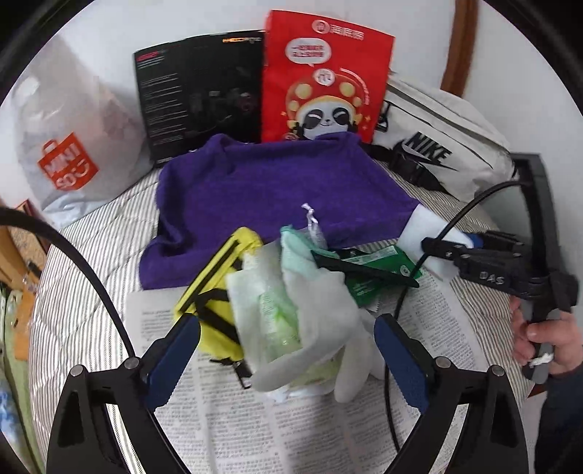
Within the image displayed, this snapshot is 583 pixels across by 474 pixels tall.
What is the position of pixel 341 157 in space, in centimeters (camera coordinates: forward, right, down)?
(37.5, 9.8, -17.6)

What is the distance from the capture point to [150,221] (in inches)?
10.75

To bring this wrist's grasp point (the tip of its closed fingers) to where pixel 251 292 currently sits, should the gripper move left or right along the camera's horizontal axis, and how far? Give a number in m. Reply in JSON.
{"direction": "left", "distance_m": 0.028}

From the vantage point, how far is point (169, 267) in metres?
0.194

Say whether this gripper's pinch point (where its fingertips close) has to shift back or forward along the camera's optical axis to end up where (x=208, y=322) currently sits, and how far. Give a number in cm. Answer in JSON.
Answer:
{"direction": "forward", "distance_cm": 2.9}

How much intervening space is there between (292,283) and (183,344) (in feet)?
0.271

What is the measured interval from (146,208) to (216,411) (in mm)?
291

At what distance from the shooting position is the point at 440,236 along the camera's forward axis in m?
0.189

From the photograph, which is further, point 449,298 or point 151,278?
point 449,298

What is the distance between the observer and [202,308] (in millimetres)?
163

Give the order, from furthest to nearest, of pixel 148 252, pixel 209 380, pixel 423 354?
pixel 148 252 → pixel 209 380 → pixel 423 354

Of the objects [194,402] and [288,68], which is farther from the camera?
[288,68]

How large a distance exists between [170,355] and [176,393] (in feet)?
0.389

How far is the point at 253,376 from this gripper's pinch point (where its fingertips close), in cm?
4.4

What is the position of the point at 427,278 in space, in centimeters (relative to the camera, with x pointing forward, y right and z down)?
(23.7, 17.3, 3.1)

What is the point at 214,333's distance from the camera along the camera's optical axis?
0.521 ft

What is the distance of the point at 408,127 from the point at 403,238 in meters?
0.285

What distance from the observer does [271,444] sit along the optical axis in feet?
0.429

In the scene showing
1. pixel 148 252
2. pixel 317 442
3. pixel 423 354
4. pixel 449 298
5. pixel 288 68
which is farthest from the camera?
pixel 288 68

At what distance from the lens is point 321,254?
212 mm

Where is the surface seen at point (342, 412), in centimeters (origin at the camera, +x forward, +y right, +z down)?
(15.0, 4.6, 13.4)

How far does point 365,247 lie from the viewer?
264 millimetres

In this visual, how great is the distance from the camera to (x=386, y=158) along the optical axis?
1.343 feet

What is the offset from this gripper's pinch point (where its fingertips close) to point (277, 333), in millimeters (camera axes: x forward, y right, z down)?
(19, -7, 21)

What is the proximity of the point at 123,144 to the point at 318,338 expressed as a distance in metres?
0.387

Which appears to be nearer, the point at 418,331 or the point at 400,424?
the point at 400,424

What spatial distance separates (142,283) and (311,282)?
0.581 ft
